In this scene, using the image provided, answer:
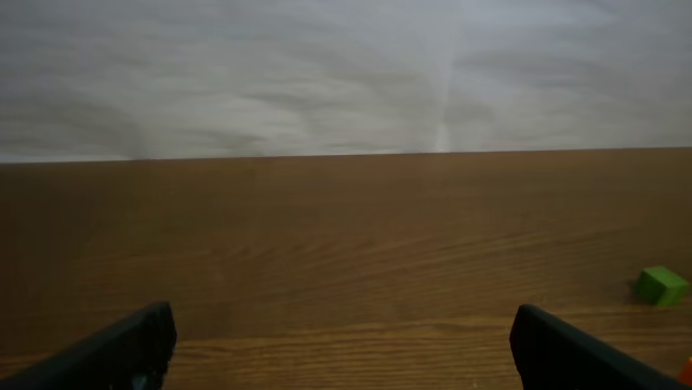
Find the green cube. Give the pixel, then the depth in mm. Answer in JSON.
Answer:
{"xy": [660, 284], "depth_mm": 334}

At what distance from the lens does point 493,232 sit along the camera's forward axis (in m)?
0.445

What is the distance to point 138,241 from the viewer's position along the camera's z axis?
16.56 inches

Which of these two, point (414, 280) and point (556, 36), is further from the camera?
point (556, 36)

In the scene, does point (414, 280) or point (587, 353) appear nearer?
point (587, 353)

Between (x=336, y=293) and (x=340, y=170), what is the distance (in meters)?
0.285

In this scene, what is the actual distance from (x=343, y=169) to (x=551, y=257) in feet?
1.089

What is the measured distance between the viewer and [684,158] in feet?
2.189

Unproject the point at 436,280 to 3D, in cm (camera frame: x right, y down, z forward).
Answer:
(10.2, 8.8, 36.6)

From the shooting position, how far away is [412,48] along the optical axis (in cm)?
58.0

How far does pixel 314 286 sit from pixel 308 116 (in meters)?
0.352

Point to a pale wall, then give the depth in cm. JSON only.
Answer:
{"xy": [325, 65], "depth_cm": 58.1}

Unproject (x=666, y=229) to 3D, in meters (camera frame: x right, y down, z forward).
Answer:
(0.428, 0.043, 0.453)

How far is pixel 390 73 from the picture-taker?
59.7cm

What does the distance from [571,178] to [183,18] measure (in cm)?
67.6

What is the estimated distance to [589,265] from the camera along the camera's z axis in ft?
1.271

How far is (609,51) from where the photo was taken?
61.6 centimetres

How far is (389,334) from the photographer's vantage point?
30.7 centimetres

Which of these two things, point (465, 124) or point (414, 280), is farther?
point (465, 124)
